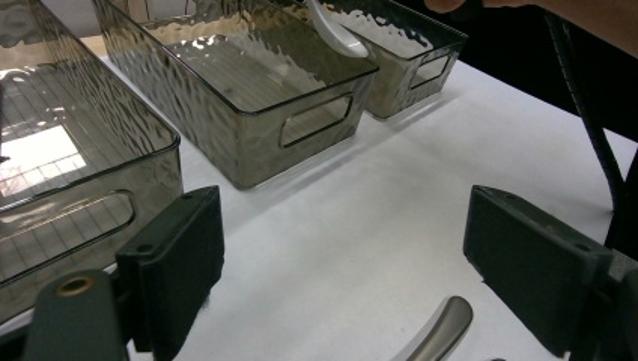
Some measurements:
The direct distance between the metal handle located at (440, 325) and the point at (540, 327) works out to 160mm.
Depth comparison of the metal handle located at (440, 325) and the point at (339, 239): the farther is the point at (339, 239).
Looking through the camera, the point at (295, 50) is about 364mm away.
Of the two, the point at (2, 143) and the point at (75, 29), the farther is the point at (75, 29).
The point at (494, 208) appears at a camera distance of 84mm.
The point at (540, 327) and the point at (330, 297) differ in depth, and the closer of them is the point at (540, 327).
